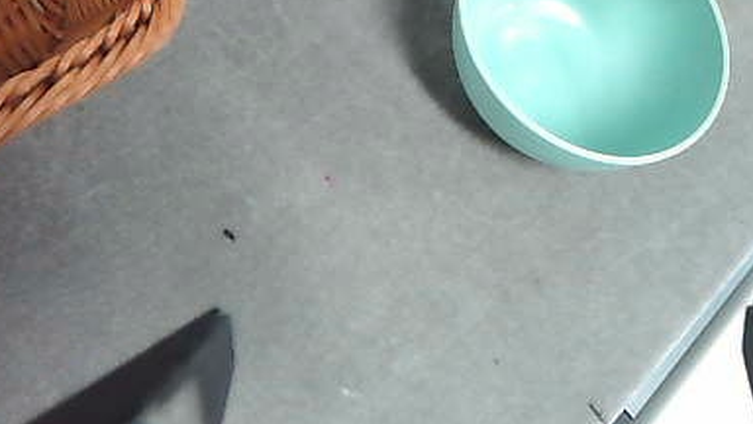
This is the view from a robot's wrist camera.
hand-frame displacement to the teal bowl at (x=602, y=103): 1.9 in to the right, 2.5 in down and 10.7 in forward
